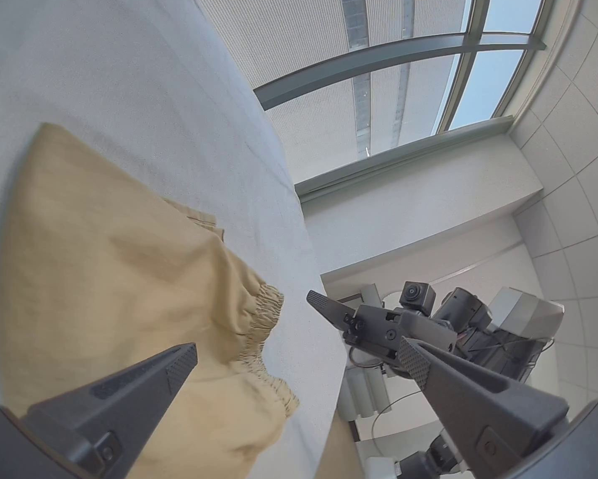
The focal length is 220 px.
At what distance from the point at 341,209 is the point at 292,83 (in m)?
1.187

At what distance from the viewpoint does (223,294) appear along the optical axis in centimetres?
19.6

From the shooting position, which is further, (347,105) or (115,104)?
(347,105)

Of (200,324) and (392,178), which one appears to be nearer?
(200,324)

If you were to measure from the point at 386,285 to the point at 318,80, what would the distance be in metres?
2.085

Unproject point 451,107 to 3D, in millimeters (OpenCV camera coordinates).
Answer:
(1438, -1231, 1584)

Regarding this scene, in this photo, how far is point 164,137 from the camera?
0.217 metres

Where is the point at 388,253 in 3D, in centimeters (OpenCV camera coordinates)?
(84.9, 13.7, 198.4)

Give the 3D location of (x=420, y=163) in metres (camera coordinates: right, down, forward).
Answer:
(1.195, -0.744, 1.902)

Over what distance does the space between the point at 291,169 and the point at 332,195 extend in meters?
0.473

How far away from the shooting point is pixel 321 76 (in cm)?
108.8

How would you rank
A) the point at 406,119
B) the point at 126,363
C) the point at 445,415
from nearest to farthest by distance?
the point at 445,415 → the point at 126,363 → the point at 406,119

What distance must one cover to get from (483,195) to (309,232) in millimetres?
1827

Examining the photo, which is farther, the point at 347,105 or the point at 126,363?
the point at 347,105

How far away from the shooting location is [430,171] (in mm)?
1878

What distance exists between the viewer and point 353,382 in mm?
2059

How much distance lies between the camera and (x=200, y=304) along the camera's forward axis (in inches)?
6.74

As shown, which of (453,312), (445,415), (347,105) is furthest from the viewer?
(347,105)

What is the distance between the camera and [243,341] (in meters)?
0.198

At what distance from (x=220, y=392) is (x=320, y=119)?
164.8 centimetres

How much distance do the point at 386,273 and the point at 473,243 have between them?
1.145m

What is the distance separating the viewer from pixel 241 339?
0.197 meters

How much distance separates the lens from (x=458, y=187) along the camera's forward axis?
71.52 inches
